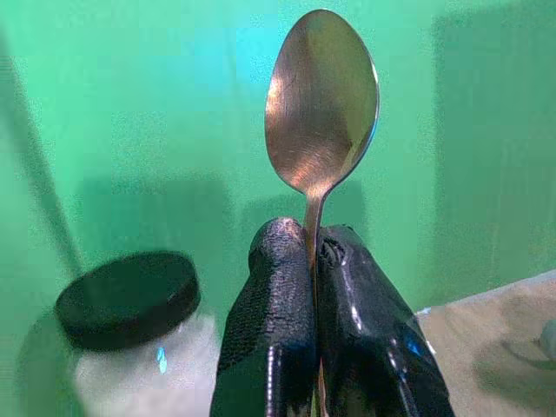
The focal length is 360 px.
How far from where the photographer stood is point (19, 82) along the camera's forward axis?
0.898 ft

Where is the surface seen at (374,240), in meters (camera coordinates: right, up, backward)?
(0.103, -0.035, -0.389)

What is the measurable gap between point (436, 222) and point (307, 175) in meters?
0.34

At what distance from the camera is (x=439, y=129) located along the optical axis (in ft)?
1.20

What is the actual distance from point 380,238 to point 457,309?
0.524ft

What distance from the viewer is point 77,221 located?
318mm

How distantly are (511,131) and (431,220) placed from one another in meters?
0.13

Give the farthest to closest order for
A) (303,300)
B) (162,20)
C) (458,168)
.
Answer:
(458,168) > (162,20) > (303,300)

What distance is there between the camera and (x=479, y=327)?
42.1cm

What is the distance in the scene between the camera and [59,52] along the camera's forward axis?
27.3cm

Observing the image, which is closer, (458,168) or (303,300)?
(303,300)

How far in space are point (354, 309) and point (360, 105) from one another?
0.06 meters

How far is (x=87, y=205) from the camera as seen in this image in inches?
12.42

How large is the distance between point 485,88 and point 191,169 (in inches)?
12.14

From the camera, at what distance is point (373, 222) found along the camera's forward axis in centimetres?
38.1

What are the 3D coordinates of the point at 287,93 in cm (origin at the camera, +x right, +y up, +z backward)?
(0.2, 3.9, -12.0)

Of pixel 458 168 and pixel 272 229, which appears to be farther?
pixel 458 168

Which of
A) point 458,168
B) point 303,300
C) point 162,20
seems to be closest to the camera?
point 303,300

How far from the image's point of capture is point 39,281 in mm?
279

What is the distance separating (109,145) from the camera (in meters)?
0.30

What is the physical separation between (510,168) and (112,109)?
1.369ft

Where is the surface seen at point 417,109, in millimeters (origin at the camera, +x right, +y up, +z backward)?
(136, 99, -354)

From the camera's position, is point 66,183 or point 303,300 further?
point 66,183
